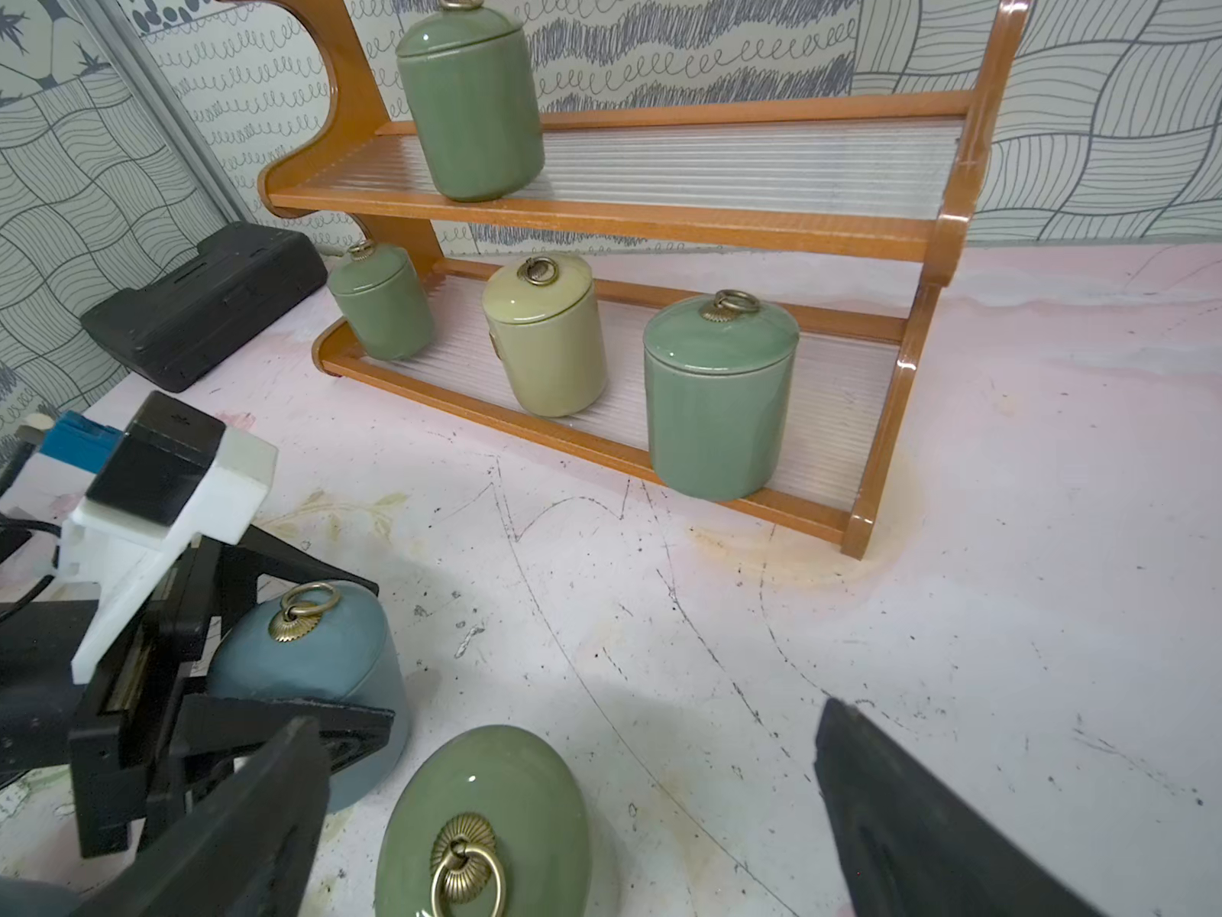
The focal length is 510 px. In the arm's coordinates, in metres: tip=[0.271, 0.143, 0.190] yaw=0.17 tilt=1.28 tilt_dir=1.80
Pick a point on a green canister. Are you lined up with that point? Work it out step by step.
Green canister: pixel (484, 826)
Spot straight below the gripper: (654, 898)
Gap right in the picture ≈ -0.046 m
Gap up in the picture ≈ 0.008 m
Picture right, in the arm's axes = (cos(yaw), sin(yaw)) = (cos(0.17), sin(0.17)) = (0.986, 0.169)
Picture up, in the arm's axes = (-sin(yaw), cos(yaw)) = (-0.169, 0.986)
Move = gap right × picture right + gap up × picture up = -0.046 × (0.986, 0.169) + 0.008 × (-0.169, 0.986) = (-0.047, 0.000) m
Goal = tip + move = (0.271, 0.143) + (-0.047, 0.000) = (0.224, 0.143) m
Distance to move = √((-0.047)² + 0.000²) = 0.047 m
Lined up (within 0.02 m)? 0.047 ≥ 0.02, so no
